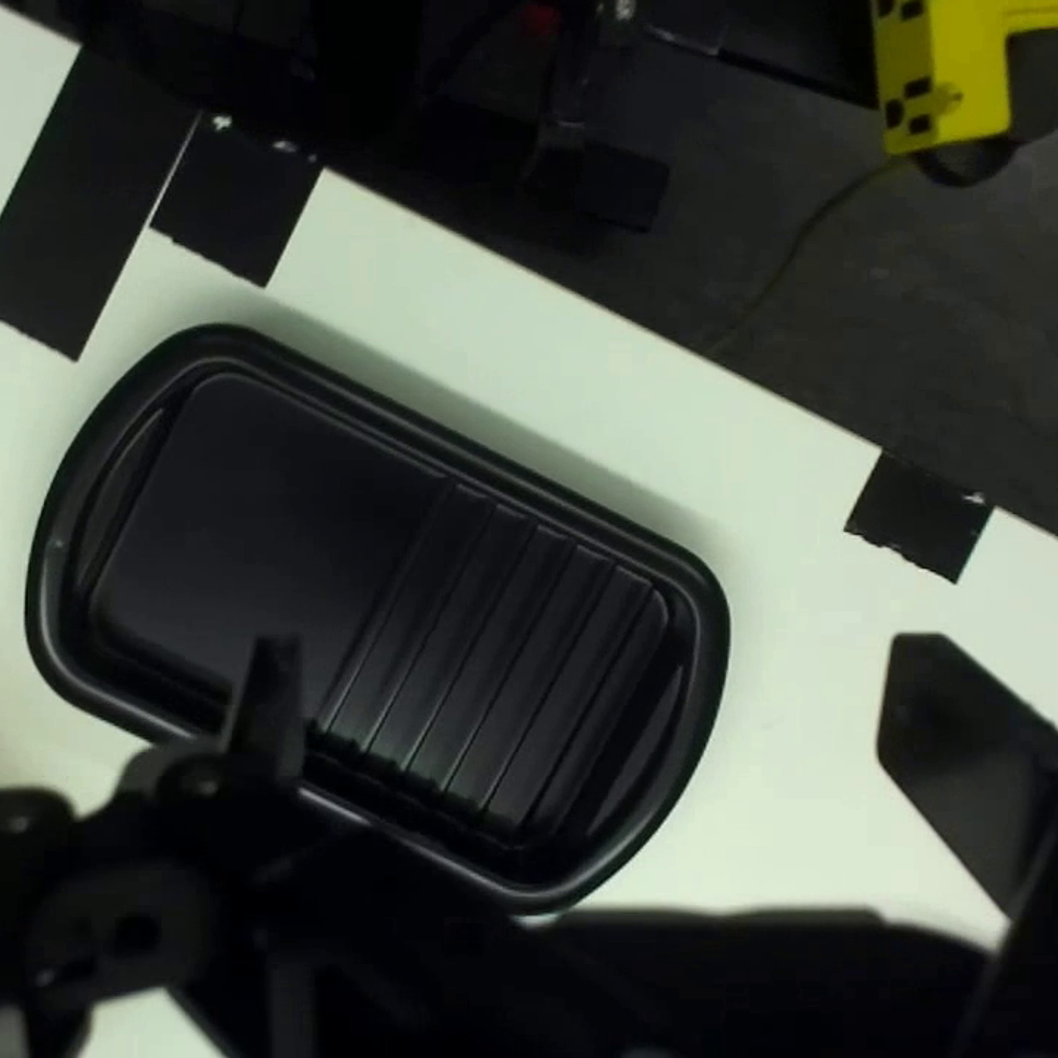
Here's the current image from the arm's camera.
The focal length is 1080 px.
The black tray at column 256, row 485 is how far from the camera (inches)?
16.2 in.

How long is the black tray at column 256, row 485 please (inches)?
10.1 in.

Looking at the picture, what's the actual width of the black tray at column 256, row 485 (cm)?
13.5 cm.

